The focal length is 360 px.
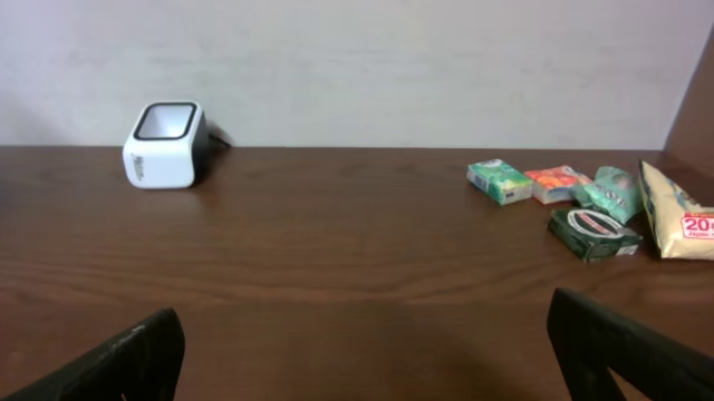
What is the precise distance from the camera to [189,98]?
58.3 cm

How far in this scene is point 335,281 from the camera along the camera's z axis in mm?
348

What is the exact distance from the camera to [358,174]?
0.54 meters

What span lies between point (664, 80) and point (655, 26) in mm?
91

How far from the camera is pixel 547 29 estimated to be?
534mm

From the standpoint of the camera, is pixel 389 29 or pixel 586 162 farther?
pixel 586 162

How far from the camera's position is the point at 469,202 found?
0.47 metres

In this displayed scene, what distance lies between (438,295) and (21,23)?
693 millimetres

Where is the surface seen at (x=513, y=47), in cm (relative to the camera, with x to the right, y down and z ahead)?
(24.3, -23.1, 54.7)

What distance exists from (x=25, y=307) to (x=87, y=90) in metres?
0.40

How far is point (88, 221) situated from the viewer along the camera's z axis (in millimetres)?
430

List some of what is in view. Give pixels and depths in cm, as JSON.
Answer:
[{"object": "dark box", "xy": [592, 233], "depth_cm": 38.0}, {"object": "teal pouch", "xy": [608, 192], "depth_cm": 43.3}, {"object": "yellow bag", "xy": [681, 212], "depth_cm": 37.2}, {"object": "green packet", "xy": [499, 182], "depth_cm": 46.4}, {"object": "orange packet", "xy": [555, 183], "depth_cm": 46.7}, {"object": "white barcode scanner", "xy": [165, 144], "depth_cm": 46.9}]

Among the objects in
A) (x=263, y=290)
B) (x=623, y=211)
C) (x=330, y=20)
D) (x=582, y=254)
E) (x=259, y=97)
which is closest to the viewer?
(x=263, y=290)

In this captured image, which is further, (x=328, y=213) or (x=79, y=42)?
(x=79, y=42)

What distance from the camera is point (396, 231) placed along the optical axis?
1.376 feet

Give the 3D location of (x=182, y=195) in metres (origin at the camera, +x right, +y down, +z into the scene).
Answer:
(-0.229, -0.004, 0.483)

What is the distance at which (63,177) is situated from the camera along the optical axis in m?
0.52

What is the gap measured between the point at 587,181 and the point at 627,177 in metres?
0.04
